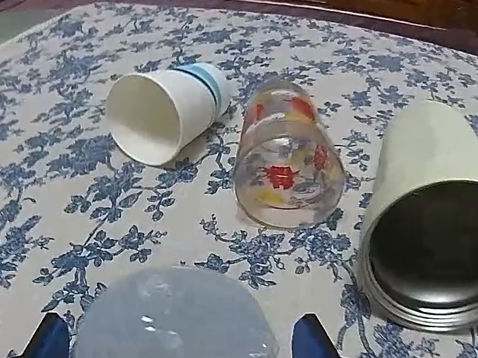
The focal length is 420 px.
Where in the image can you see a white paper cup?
(x=162, y=115)
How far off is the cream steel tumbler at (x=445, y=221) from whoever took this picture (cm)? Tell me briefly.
19.6 cm from the camera.
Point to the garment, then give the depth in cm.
I don't see the garment anywhere in the frame.
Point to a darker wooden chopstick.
There isn't a darker wooden chopstick in this view.
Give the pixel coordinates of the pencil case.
I'd need a view that shows the pencil case, and this one doesn't.
